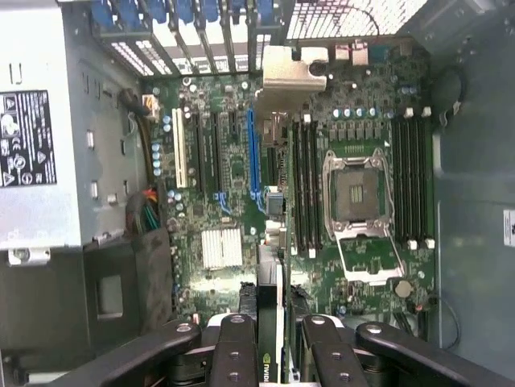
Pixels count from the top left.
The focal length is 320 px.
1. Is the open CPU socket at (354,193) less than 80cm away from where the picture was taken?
yes
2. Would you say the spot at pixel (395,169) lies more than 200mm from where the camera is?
yes
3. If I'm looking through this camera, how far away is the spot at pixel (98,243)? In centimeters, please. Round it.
24cm
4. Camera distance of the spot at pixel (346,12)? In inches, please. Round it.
11in
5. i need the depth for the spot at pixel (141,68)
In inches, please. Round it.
13in
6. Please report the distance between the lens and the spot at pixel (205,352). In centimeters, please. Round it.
9cm
